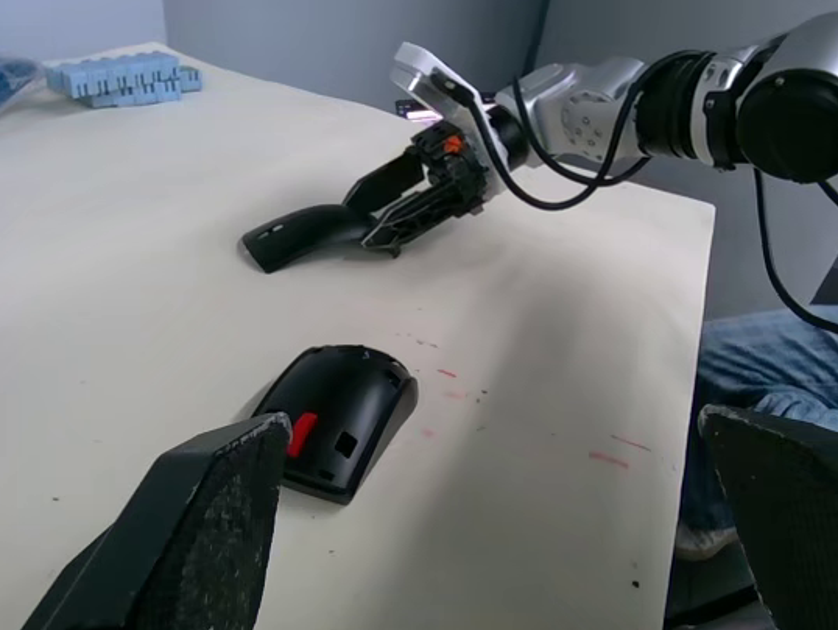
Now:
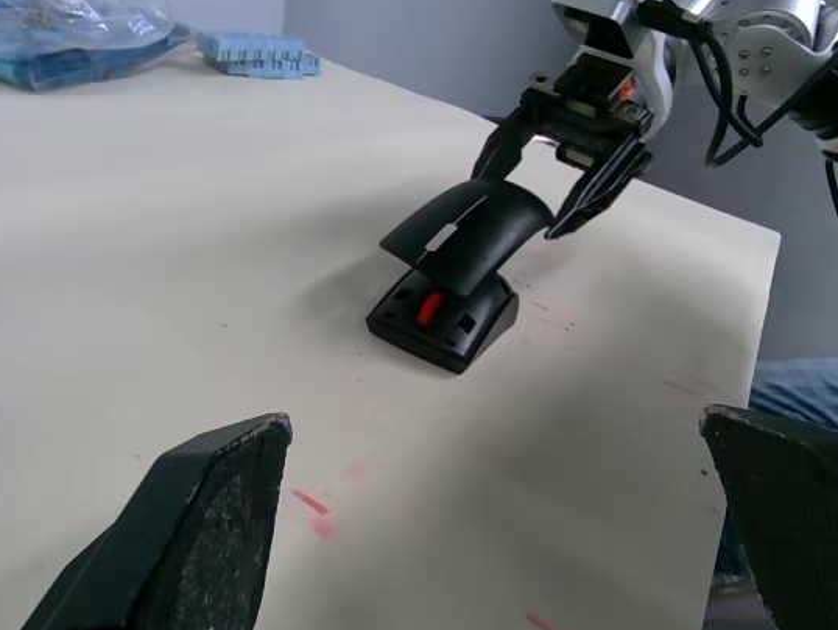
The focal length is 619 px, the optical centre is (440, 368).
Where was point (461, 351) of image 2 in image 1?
[342, 483]
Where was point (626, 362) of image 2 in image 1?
[546, 434]
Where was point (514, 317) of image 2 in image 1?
[413, 403]
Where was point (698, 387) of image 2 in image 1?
[628, 451]
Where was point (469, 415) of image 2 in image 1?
[355, 570]
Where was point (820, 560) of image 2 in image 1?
on the gripper
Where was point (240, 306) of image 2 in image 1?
[75, 465]
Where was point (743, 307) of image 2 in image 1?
[678, 318]
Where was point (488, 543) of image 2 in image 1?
out of view
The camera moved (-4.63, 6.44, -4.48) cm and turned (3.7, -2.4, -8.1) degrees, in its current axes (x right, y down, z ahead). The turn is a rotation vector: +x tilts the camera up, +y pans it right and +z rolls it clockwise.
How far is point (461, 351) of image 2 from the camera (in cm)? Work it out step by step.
Same point in image 1: (342, 483)
Lens distortion: small
With the camera's turn undone = (342, 483) rotated by (-3.7, 2.4, 8.1) degrees = (349, 511)
Parallax in y = 511 - 351 = 160 px
Pixels from centre = 511 - 368 = 143 px
Depth = (focal length * move down - pixels from centre * move ahead) / parallax = (619 * 6.44 - 143 * (-4.48)) / 160 = (3986.36 - (-640.64)) / 160 = 4627 / 160 = 28.9 cm
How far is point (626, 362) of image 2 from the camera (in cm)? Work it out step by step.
Same point in image 1: (546, 434)
Lens distortion: small
With the camera's turn undone = (546, 434) rotated by (-3.7, 2.4, 8.1) degrees = (561, 492)
Parallax in y = 492 - 362 = 130 px
Pixels from centre = 492 - 368 = 124 px
Depth = (focal length * move down - pixels from centre * move ahead) / parallax = (619 * 6.44 - 124 * (-4.48)) / 130 = (3986.36 - (-555.52)) / 130 = 4541.88 / 130 = 34.9 cm
